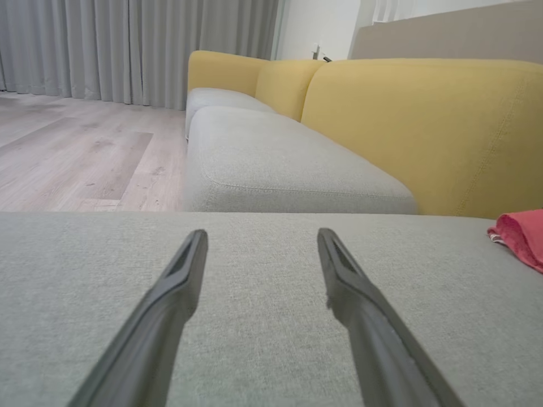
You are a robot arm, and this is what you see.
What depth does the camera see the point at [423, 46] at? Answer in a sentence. The camera is 46.9 inches from the point at [423, 46].
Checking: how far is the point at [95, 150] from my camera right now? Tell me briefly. 61.7 inches.
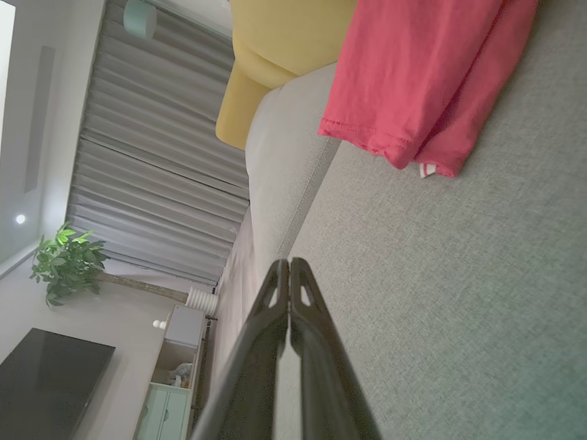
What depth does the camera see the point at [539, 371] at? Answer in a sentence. The camera is 4.3 inches from the point at [539, 371].
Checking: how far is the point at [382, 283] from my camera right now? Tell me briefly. 8.0 inches.
